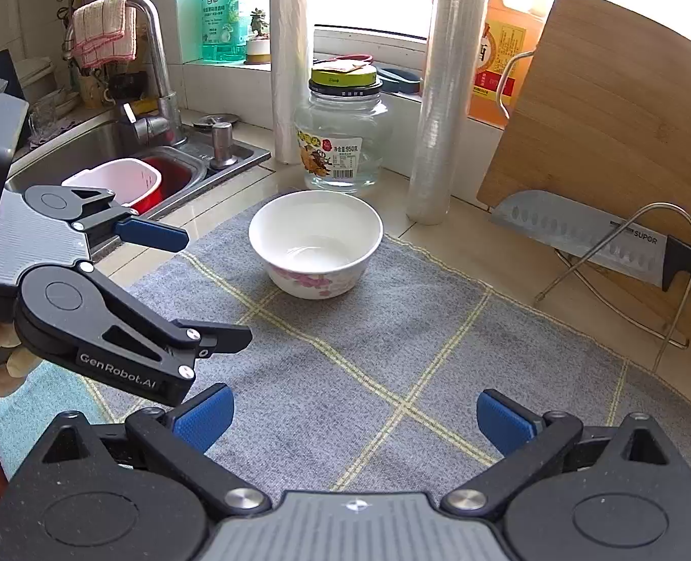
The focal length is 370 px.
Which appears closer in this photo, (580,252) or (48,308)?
(48,308)

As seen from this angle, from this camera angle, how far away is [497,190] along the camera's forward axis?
33.6 centimetres

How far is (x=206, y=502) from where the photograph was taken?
0.052 metres

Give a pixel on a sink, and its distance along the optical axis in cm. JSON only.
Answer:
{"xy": [105, 147], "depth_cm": 76.6}

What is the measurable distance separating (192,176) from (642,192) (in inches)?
21.42

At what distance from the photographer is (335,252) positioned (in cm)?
35.5

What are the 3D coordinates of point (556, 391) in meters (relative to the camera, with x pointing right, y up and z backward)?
(0.170, -0.088, -0.260)

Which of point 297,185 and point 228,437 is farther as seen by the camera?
point 297,185

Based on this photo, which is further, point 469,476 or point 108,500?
point 469,476

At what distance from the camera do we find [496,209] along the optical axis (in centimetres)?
34.0

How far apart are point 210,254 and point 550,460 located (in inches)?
13.89

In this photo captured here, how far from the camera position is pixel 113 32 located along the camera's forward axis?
0.414m

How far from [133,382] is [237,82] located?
0.617 metres

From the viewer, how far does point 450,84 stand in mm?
306

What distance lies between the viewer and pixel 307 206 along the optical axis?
1.151ft

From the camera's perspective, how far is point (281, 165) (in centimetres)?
50.6

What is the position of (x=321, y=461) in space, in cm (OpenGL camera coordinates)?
(-1.6, -11.6, -22.3)

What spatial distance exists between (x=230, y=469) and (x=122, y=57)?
0.646 m
